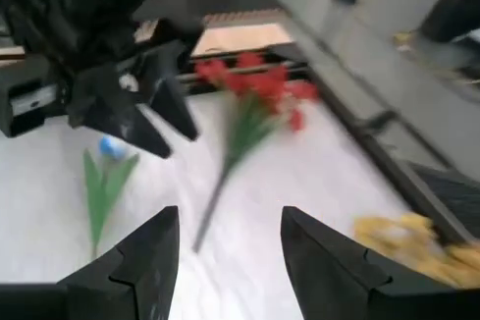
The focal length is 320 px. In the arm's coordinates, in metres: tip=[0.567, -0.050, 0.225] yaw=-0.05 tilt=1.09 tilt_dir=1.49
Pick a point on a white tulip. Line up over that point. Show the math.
White tulip: pixel (109, 176)
Spot straight below the gripper: below the image
Offset right in the image ≈ -0.101 m
Offset up in the image ≈ 0.165 m
Image right, in the arm's axes = (cos(yaw), sin(yaw)) = (cos(-0.05), sin(-0.05)) = (0.999, -0.050)
Image up, in the arm's axes = (-sin(yaw), cos(yaw)) = (0.050, 0.999)
Move = offset right × image right + offset up × image up = -0.101 × (0.999, -0.050) + 0.165 × (0.050, 0.999) = (-0.093, 0.170) m
New position = tip + move = (0.567, -0.050) + (-0.093, 0.170) = (0.474, 0.120) m
Length of the move = √((-0.093)² + 0.170²) = 0.194 m
Lined up before the move (within 0.02 m)? 0.194 ≥ 0.02, so no
